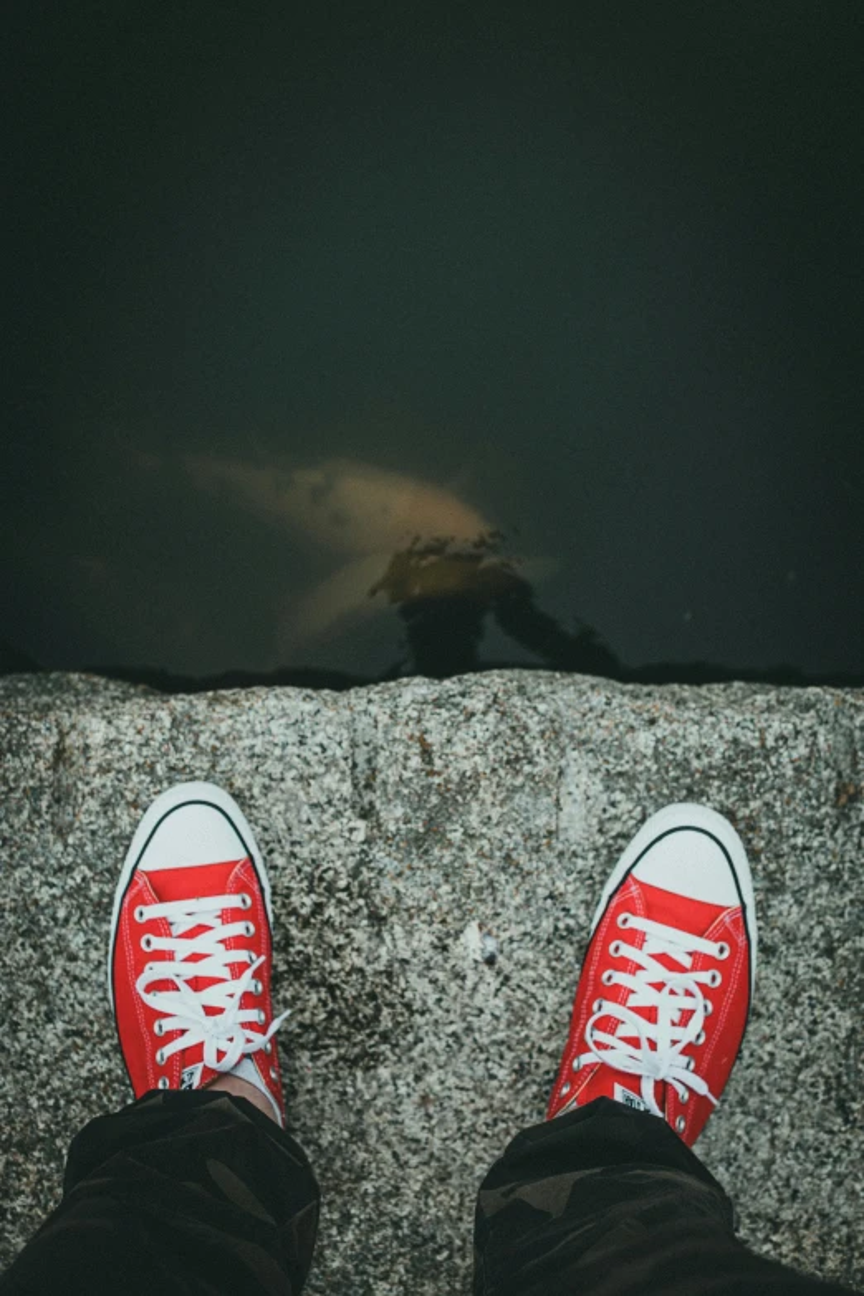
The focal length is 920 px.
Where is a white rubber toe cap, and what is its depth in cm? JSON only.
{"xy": [689, 868], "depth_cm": 61.8}
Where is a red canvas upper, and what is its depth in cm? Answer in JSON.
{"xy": [712, 1027], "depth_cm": 62.8}
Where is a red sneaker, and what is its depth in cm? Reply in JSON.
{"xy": [666, 974], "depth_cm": 64.0}
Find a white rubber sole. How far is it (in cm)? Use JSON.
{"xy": [148, 831], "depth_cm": 62.8}
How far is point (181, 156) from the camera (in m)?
0.68
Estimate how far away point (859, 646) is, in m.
0.68
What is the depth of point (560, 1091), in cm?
62.1
